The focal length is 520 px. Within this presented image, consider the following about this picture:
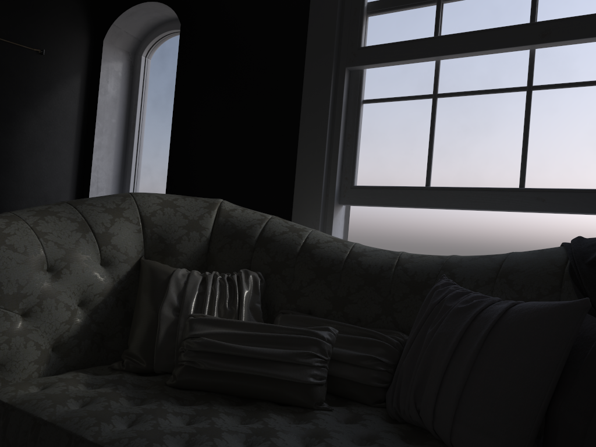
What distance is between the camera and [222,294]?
1994 mm

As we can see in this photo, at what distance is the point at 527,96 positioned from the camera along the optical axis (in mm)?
2301

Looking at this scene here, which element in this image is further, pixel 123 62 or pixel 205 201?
pixel 123 62

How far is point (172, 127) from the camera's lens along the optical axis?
353 cm

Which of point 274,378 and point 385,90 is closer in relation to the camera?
point 274,378

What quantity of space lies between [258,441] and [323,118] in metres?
1.83

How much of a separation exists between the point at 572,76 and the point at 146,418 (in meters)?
2.14

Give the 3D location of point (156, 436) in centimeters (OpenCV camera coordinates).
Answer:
(-35, 51, 129)

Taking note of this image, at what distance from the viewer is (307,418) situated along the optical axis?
1.53 meters

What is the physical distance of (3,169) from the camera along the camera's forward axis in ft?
11.5

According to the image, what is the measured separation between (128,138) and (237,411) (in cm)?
324

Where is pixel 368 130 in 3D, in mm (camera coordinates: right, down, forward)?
(369, -543, 2715)

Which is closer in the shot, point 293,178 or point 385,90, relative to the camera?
point 385,90

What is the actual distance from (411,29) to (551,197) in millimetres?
1060

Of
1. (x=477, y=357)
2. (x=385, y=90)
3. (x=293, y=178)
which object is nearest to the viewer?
(x=477, y=357)

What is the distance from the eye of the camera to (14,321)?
172 cm

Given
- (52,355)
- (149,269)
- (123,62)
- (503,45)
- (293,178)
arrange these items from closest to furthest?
1. (52,355)
2. (149,269)
3. (503,45)
4. (293,178)
5. (123,62)

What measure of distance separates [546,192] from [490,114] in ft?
1.48

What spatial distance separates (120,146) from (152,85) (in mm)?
560

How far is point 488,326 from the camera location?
1371 mm

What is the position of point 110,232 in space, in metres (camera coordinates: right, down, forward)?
(-0.75, -0.01, 2.06)

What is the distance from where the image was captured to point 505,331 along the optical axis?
1344mm

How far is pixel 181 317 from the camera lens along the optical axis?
73.9 inches
